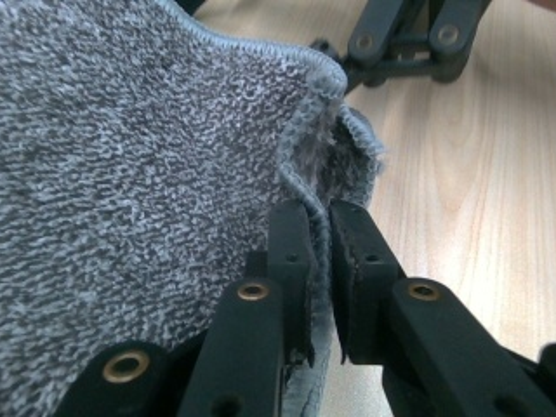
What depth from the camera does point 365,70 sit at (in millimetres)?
117

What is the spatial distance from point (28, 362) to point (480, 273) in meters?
0.144

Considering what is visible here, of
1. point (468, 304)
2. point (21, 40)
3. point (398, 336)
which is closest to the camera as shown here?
point (398, 336)

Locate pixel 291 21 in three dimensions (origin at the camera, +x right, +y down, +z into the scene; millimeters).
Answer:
(6, -93, 187)

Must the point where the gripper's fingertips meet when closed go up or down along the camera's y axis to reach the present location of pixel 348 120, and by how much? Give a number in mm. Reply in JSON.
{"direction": "up", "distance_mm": 34}

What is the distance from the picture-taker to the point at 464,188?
16.3 cm

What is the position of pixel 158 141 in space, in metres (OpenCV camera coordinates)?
(-0.029, -0.016, 0.092)

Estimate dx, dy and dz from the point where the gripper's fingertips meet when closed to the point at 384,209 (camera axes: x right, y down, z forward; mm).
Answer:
(32, -7, 33)

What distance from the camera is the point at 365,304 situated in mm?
73

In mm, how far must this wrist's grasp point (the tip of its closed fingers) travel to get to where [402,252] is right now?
45

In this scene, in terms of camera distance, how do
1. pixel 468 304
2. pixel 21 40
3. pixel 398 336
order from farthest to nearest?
pixel 468 304
pixel 21 40
pixel 398 336

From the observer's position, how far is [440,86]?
7.61 inches

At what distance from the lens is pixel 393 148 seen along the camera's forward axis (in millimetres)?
163

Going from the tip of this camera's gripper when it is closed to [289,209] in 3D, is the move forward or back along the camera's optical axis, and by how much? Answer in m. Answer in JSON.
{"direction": "back", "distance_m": 0.020}

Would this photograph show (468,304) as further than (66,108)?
Yes

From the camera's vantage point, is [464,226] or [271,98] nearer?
[271,98]

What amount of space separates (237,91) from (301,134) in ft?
0.070

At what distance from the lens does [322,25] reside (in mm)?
191

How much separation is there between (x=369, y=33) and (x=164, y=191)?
0.256 ft

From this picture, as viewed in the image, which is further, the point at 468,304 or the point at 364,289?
the point at 468,304

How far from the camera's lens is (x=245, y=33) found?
0.173 meters

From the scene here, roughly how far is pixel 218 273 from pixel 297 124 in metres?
0.046

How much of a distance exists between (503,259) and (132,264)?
14.0cm

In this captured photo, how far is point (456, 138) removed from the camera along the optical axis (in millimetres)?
177

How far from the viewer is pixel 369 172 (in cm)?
12.0

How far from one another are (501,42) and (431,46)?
0.536 feet

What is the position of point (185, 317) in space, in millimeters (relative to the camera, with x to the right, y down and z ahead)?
(-19, 23, 78)
